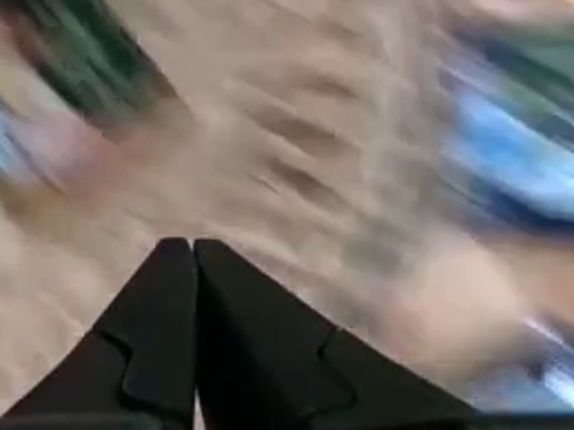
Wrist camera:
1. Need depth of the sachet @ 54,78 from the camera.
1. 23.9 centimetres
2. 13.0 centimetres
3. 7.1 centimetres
1.
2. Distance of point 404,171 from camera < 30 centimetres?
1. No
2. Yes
2.
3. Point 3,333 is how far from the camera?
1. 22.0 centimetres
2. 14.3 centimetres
1.
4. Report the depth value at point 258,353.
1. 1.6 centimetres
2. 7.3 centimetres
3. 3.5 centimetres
2.
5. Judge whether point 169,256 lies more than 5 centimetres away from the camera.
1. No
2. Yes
2.
